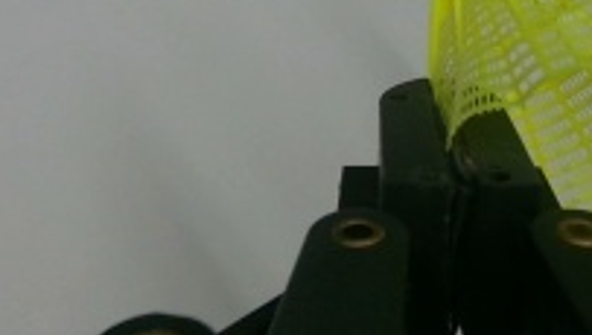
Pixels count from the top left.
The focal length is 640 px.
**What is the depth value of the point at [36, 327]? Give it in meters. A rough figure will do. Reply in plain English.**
About 0.20 metres from the camera.

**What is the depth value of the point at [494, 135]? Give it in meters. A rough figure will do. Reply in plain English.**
About 0.09 metres from the camera.

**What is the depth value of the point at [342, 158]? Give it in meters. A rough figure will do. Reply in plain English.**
About 0.24 metres from the camera.

